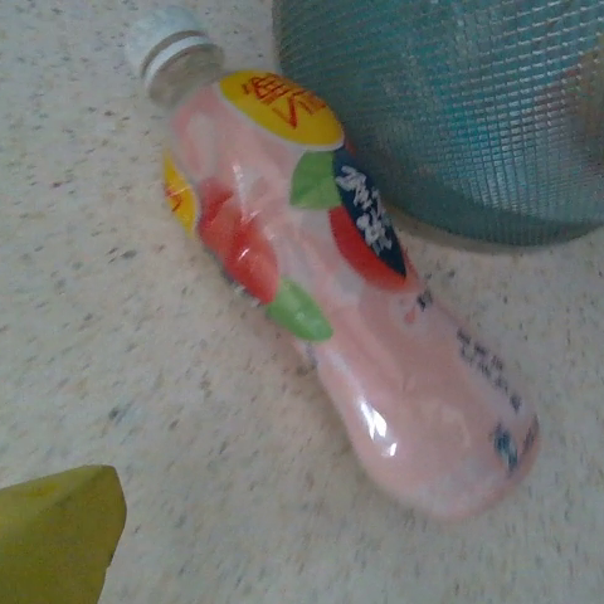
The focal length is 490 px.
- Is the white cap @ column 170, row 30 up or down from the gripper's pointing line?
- Move up.
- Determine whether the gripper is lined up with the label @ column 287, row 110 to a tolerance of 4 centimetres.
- no
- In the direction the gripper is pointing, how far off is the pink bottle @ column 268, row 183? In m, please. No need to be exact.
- The pink bottle @ column 268, row 183 is 0.09 metres ahead.
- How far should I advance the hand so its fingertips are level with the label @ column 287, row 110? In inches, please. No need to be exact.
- I'd say 4 inches.
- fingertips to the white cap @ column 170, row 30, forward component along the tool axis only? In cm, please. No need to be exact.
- Looks like 13 centimetres.
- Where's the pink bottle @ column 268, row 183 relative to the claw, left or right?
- The pink bottle @ column 268, row 183? left.
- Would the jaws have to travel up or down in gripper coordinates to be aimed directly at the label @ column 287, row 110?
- Move the gripper up.
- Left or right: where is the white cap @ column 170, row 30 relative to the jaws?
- Left.
